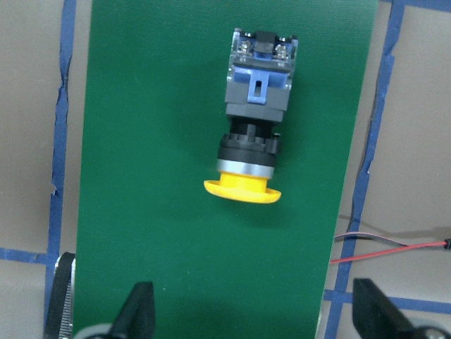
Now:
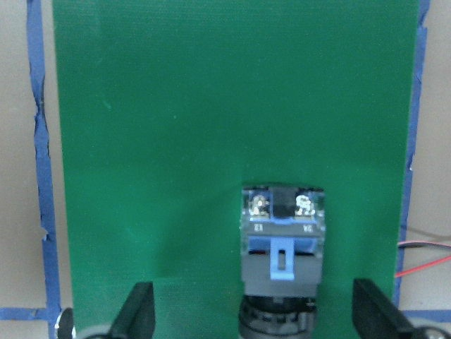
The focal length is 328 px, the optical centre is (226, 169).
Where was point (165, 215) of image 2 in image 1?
[159, 176]
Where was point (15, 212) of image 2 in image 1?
[31, 168]
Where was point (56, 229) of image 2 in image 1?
[64, 187]
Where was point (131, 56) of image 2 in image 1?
[148, 49]
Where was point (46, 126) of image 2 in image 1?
[68, 98]
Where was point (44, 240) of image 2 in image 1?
[52, 195]
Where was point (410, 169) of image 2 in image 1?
[368, 172]
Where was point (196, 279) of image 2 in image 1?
[178, 231]
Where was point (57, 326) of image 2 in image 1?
[57, 264]
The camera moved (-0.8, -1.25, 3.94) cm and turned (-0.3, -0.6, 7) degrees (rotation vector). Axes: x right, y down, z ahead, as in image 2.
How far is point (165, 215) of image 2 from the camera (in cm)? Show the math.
Same point in image 1: (159, 176)
Lens distortion: small
Corrected for the turn = (159, 176) rotated by (0.3, 0.6, -7) degrees = (164, 182)
Disparity in y = 182 - 215 = -33 px
Pixels from centre = 182 - 169 = 13 px
Depth = (focal length * move down - pixels from centre * move ahead) / disparity = (328 * (-1.25) - 13 * 3.94) / (-33) = (-410 - 51.22) / (-33) = -461.22 / (-33) = 14.0 cm
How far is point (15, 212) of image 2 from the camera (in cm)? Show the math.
Same point in image 1: (31, 168)
Lens distortion: small
Corrected for the turn = (31, 168) rotated by (0.3, 0.6, -7) degrees = (37, 190)
Disparity in x = 37 - 15 = 22 px
Pixels from centre = 37 - 226 = -189 px
Depth = (focal length * move right - pixels from centre * move ahead) / disparity = (328 * (-0.8) - (-189) * 3.94) / 22 = (-262.4 - (-744.66)) / 22 = 482.26 / 22 = 21.9 cm
